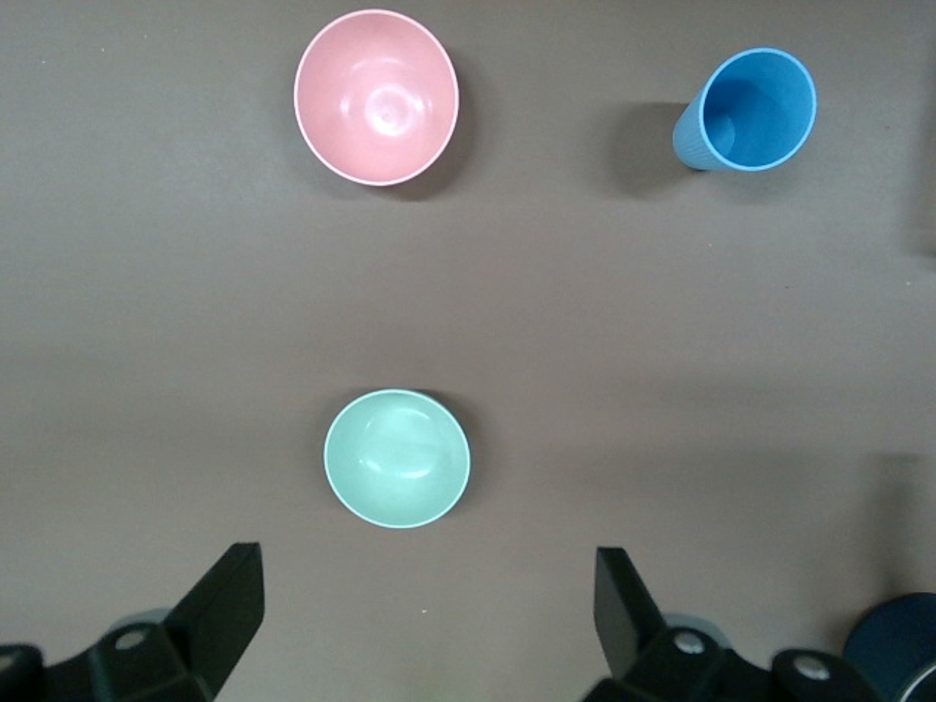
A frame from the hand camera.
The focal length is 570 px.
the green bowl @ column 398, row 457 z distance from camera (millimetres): 565
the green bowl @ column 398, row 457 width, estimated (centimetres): 13.4
